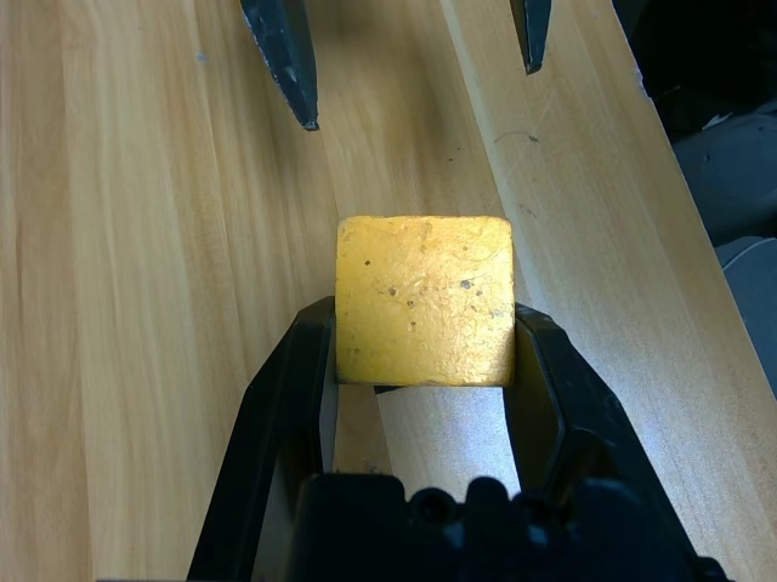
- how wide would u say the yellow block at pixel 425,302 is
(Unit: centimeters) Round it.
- 4 centimeters
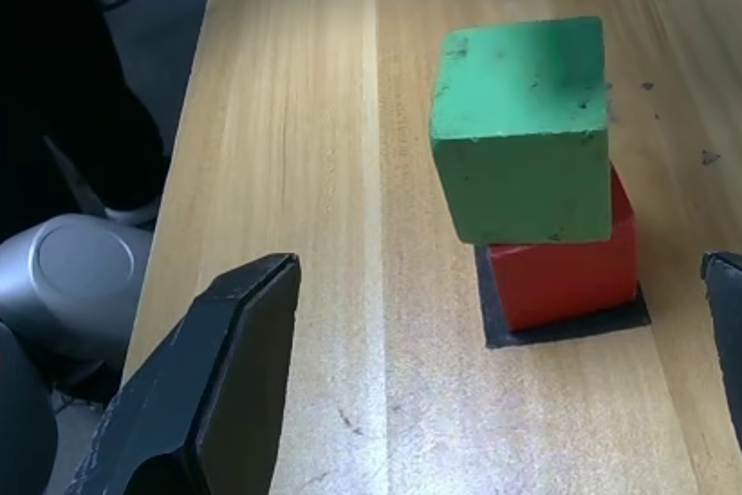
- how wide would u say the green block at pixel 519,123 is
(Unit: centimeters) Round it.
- 4 centimeters
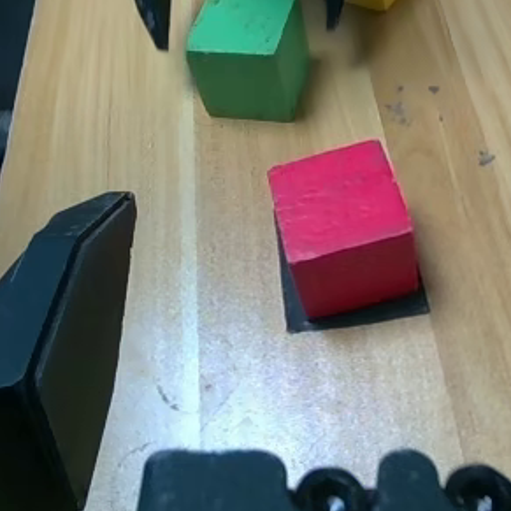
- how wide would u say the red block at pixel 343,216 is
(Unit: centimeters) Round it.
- 4 centimeters
